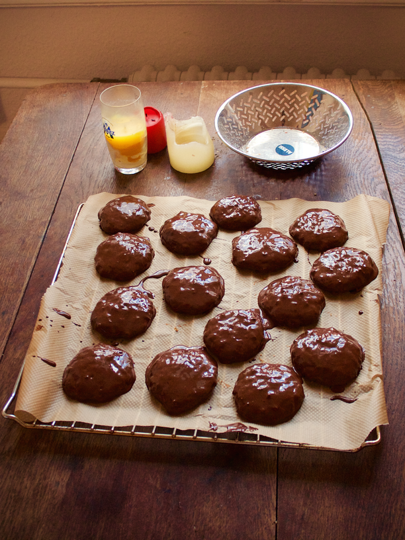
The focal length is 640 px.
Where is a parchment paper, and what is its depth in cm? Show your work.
Position in the image: (190, 328)
Opposite edges: (34, 333), (380, 325)
Span in pixels = √((380 − 34)² + (333 − 325)²) = 346 px
Physical span ≈ 44.4 cm
Depth = focal length × physical span ÷ span in pixels = 640 × 44.4 ÷ 346 = 82.1 cm
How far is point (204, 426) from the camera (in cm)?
73.7
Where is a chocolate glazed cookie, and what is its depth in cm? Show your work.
Position in the image: (327, 357)
Opposite edges: (290, 347), (361, 366)
Span in pixels = √((361 − 290)² + (366 − 347)²) = 73 px
Physical span ≈ 8.9 cm
Depth = focal length × physical span ÷ span in pixels = 640 × 8.9 ÷ 73 = 78.0 cm
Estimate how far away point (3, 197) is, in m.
0.996
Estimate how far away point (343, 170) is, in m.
0.990
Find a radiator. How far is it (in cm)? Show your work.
Position in the image: (247, 75)
Opposite edges: (130, 75), (398, 77)
Span in pixels = √((398 − 130)² + (77 − 75)²) = 268 px
Physical span ≈ 56.0 cm
Depth = focal length × physical span ÷ span in pixels = 640 × 56.0 ÷ 268 = 133.7 cm
